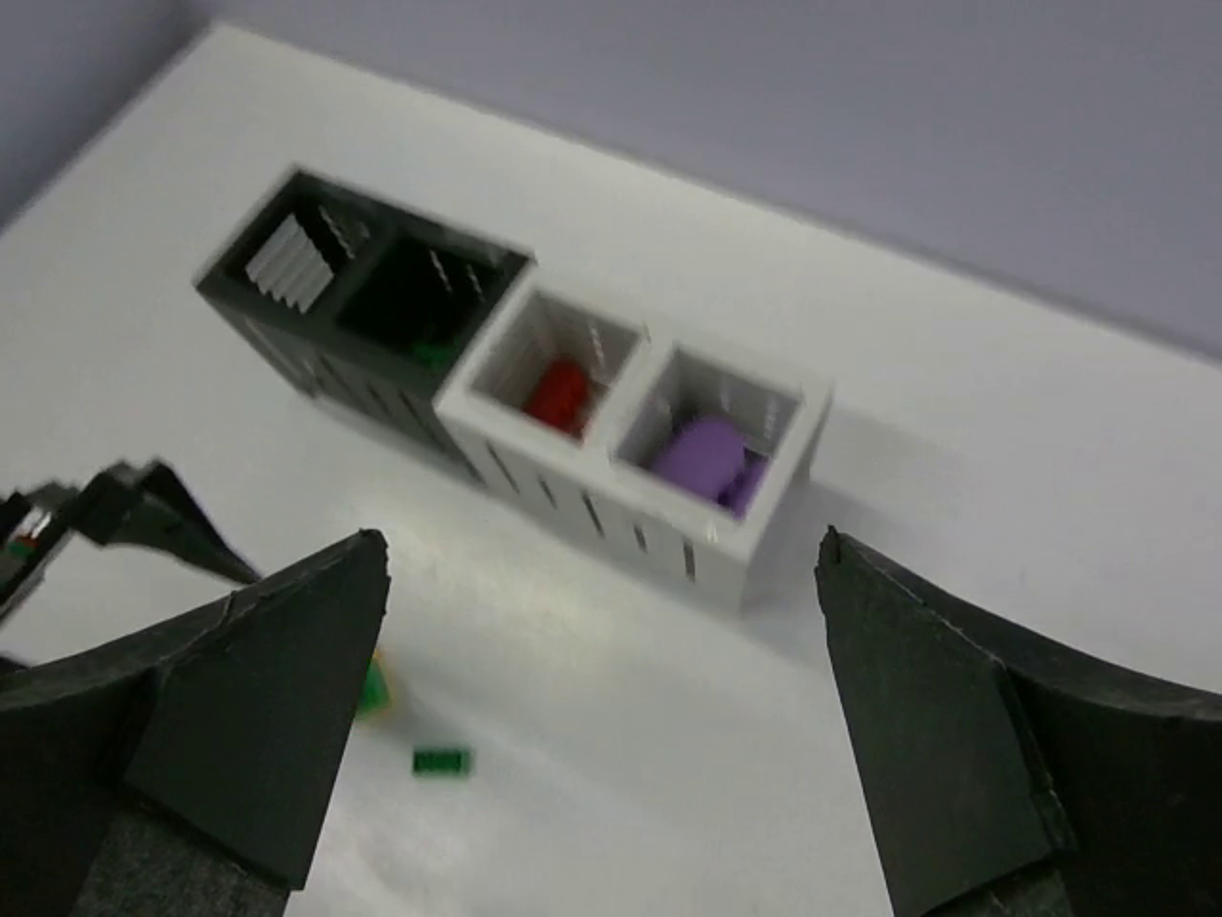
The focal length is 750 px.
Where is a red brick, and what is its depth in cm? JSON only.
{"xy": [556, 394], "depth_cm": 48.8}
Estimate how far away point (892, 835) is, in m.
0.107
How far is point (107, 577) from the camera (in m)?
0.529
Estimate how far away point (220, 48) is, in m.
0.758
